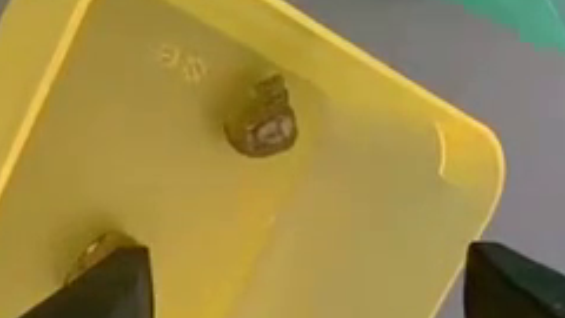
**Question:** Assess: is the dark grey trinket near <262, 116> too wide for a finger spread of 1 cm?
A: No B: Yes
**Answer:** B

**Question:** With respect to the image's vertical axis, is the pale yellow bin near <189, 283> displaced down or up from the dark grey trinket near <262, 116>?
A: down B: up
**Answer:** A

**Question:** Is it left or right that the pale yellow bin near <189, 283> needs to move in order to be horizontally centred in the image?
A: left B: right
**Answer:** B

